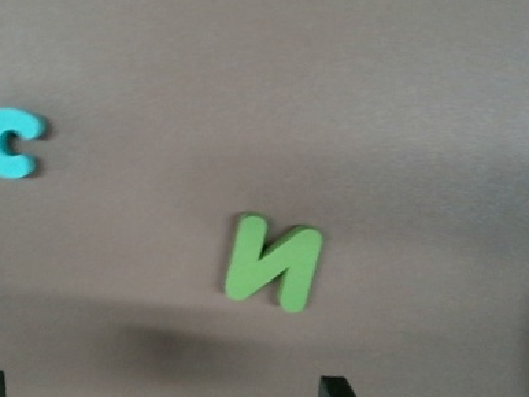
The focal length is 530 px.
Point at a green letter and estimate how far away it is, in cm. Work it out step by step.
Location: (291, 259)
Edges: (232, 253), (314, 273)
Size in the image = √((314 - 232)² + (273 - 253)²) = 84 px
True size ≈ 3.0 cm
Depth = focal length × true size / size in the image = 530 × 3.0 / 84 = 18.9 cm
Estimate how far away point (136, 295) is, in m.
0.202
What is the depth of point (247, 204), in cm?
19.6
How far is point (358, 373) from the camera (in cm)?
20.4
